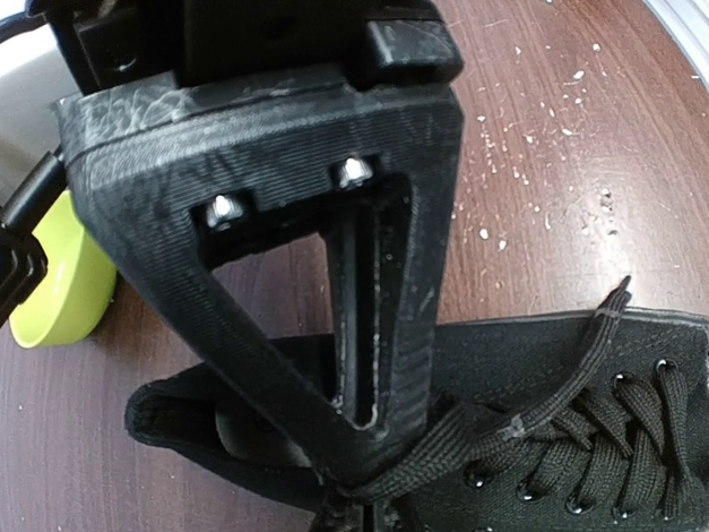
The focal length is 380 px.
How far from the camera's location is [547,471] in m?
0.084

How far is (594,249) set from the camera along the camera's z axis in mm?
147

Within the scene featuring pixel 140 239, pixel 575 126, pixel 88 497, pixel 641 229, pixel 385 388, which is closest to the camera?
pixel 140 239

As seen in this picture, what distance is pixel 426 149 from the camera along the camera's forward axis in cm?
6.0

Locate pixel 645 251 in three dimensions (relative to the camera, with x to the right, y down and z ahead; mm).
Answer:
(132, -7, 138)

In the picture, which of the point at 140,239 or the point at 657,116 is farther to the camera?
the point at 657,116

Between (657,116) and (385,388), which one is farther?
(657,116)

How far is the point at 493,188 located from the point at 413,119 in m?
0.129

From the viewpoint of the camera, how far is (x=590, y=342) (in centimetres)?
10.5

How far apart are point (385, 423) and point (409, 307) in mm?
24

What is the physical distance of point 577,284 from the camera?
0.146m

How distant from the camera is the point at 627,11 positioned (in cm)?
18.1

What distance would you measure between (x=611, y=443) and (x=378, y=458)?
0.237 feet

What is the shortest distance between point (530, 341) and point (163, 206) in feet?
0.385

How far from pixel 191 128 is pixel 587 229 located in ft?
0.545

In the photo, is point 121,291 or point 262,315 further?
point 121,291

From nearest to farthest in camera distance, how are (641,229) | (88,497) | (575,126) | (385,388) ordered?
1. (385,388)
2. (641,229)
3. (575,126)
4. (88,497)

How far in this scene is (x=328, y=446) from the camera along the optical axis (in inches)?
2.57

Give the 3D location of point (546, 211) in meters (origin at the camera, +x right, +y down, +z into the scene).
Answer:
(0.089, -0.026, 0.160)

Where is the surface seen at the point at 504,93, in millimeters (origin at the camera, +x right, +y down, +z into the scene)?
(84, -97, 188)

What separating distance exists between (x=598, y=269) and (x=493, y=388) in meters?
0.079

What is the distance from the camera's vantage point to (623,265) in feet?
0.461

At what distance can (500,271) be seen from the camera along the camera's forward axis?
0.522ft
